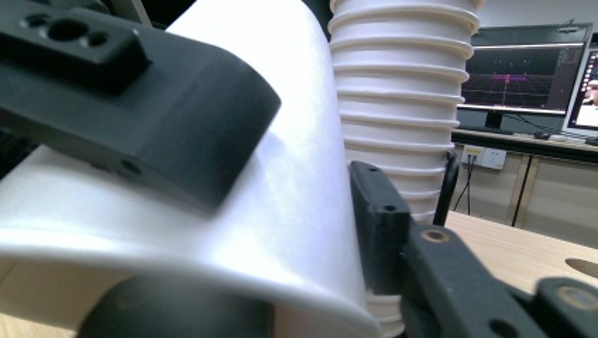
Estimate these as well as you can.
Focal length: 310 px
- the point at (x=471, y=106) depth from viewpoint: 1706 mm.
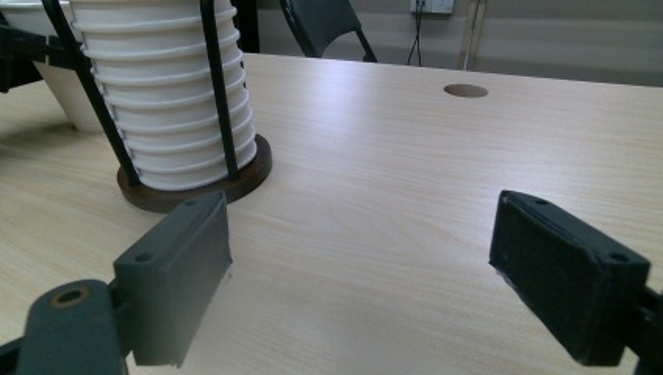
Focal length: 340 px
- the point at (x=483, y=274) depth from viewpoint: 167 mm.
